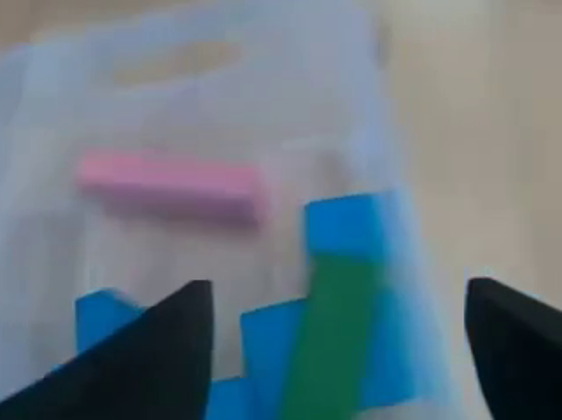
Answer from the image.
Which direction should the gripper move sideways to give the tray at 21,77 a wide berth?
right
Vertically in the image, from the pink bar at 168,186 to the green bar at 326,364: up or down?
down
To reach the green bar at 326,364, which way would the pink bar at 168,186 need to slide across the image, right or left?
right
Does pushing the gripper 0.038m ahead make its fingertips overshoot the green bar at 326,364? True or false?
false
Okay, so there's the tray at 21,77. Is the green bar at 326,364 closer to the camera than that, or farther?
closer
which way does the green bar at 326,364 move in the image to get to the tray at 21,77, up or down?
up
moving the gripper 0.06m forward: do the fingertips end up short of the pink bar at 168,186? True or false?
true
